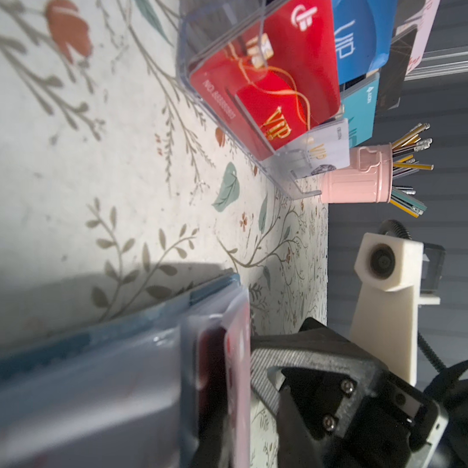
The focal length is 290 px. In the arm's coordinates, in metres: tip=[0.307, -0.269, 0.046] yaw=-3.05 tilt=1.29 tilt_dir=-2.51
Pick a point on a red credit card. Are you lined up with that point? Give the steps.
Red credit card: pixel (298, 27)
Where the gripper would land if lowered vertically: (168, 398)
Error right in the image: about 0.008 m
Error up in the image: about 0.125 m
Image right, in the arm's axes = (cos(yaw), sin(yaw)) = (cos(-3.05), sin(-3.05)) = (-0.996, -0.091)
Image up, in the arm's axes = (-sin(yaw), cos(yaw)) = (0.091, -0.996)
Move = error right * image right + error up * image up = 0.008 * (-0.996, -0.091) + 0.125 * (0.091, -0.996) = (0.003, -0.125) m
Target = tip + move = (0.307, -0.269) + (0.003, -0.125) = (0.310, -0.394) m
Distance to move = sqrt(0.003^2 + (-0.125)^2) = 0.125 m
Lined up (within 0.02 m)? 0.125 >= 0.02, so no
